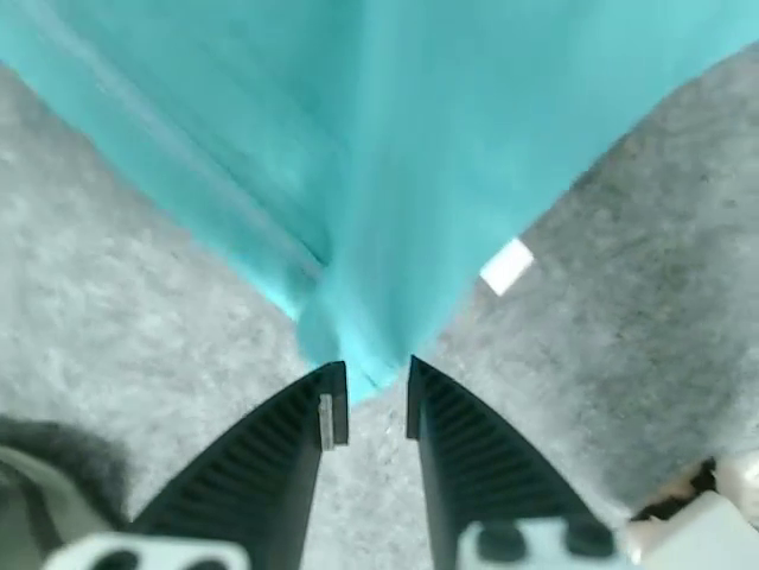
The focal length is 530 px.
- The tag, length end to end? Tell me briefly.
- The real-world length of the tag comes to approximately 1.6 centimeters.
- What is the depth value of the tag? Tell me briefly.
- The camera sees the tag at a depth of 15.9 centimeters.
